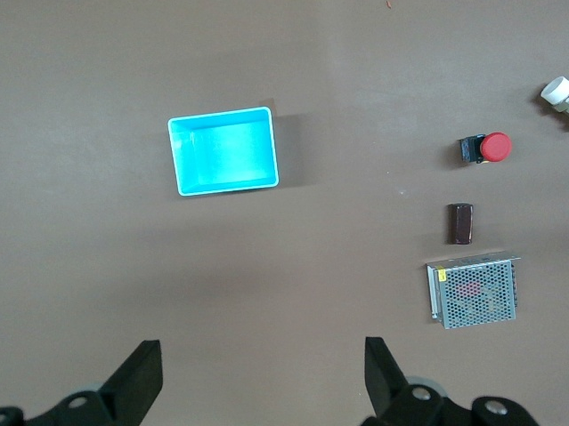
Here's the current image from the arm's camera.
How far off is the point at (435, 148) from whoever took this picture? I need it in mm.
529
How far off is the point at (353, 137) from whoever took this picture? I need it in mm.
533
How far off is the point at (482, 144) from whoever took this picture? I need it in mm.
458
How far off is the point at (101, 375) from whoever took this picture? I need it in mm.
621
